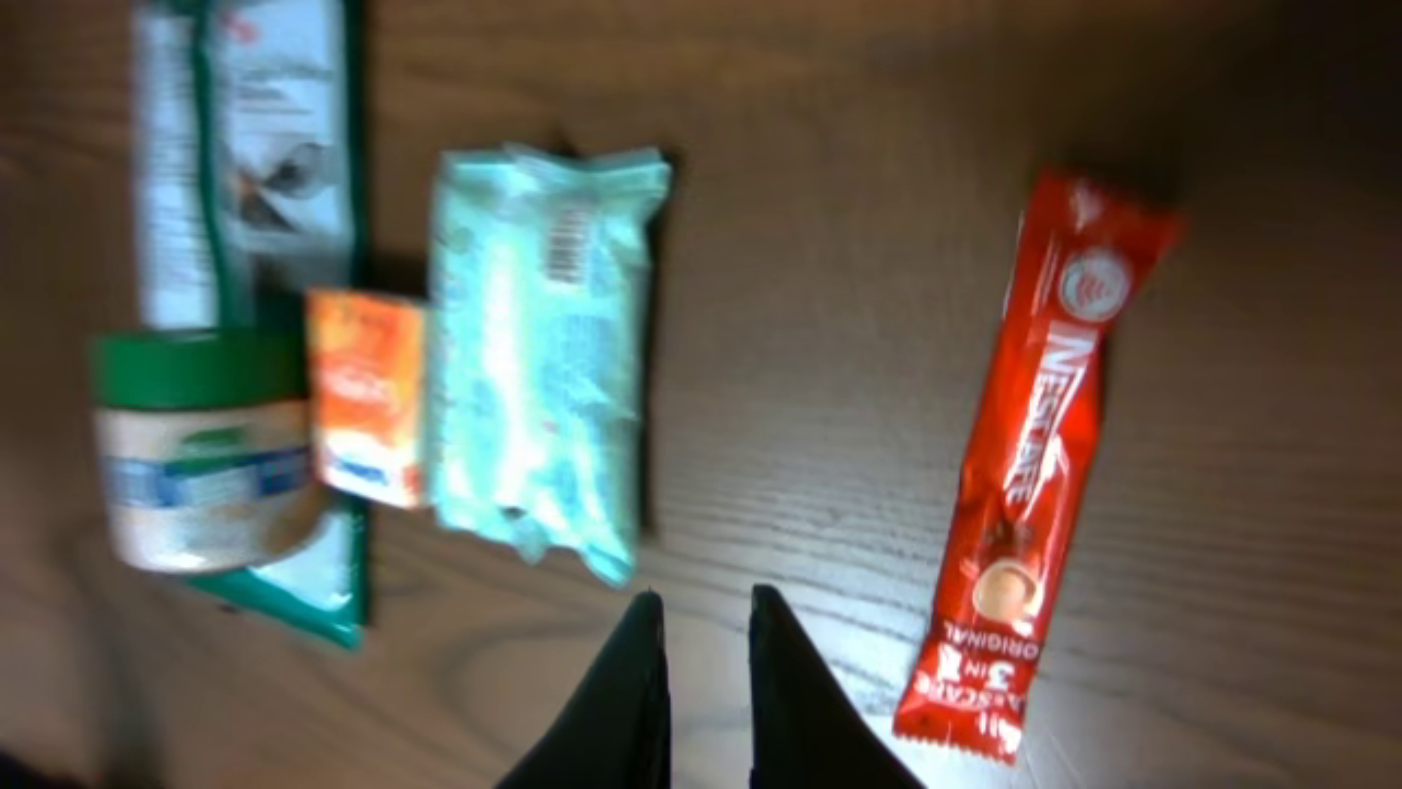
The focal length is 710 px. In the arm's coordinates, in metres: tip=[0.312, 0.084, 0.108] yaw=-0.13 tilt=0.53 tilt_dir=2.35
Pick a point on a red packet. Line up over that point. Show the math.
Red packet: pixel (1092, 244)
Going straight down, the gripper lands at: (874, 467)
Error right in the picture ≈ 0.051 m
Error up in the picture ≈ 0.060 m
Picture right, in the arm's axes = (cos(yaw), sin(yaw)) = (cos(-0.13), sin(-0.13)) = (0.992, -0.130)
Picture up, in the arm's axes = (-sin(yaw), cos(yaw)) = (0.130, 0.992)
Move = error right * picture right + error up * picture up = 0.051 * (0.992, -0.130) + 0.060 * (0.130, 0.992) = (0.058, 0.053) m
Target = tip + move = (0.312, 0.084) + (0.058, 0.053) = (0.370, 0.137) m
Distance to move = sqrt(0.058^2 + 0.053^2) = 0.079 m
Already lined up (within 0.02 m)? 0.079 >= 0.02, so no
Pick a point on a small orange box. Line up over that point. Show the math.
Small orange box: pixel (362, 325)
Going straight down, the gripper lands at: (874, 467)
Error right in the picture ≈ -0.173 m
Error up in the picture ≈ 0.039 m
Picture right, in the arm's axes = (cos(yaw), sin(yaw)) = (cos(-0.13), sin(-0.13)) = (0.992, -0.130)
Picture up, in the arm's axes = (-sin(yaw), cos(yaw)) = (0.130, 0.992)
Move = error right * picture right + error up * picture up = -0.173 * (0.992, -0.130) + 0.039 * (0.130, 0.992) = (-0.167, 0.061) m
Target = tip + move = (0.312, 0.084) + (-0.167, 0.061) = (0.145, 0.145) m
Distance to move = sqrt((-0.167)^2 + 0.061^2) = 0.178 m
Already lined up (within 0.02 m)? 0.178 >= 0.02, so no
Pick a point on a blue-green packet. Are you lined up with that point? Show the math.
Blue-green packet: pixel (542, 266)
Going straight down, the gripper lands at: (874, 467)
Error right in the picture ≈ -0.098 m
Error up in the picture ≈ 0.058 m
Picture right, in the arm's axes = (cos(yaw), sin(yaw)) = (cos(-0.13), sin(-0.13)) = (0.992, -0.130)
Picture up, in the arm's axes = (-sin(yaw), cos(yaw)) = (0.130, 0.992)
Move = error right * picture right + error up * picture up = -0.098 * (0.992, -0.130) + 0.058 * (0.130, 0.992) = (-0.090, 0.070) m
Target = tip + move = (0.312, 0.084) + (-0.090, 0.070) = (0.222, 0.154) m
Distance to move = sqrt((-0.090)^2 + 0.070^2) = 0.114 m
Lined up (within 0.02 m)? 0.114 >= 0.02, so no
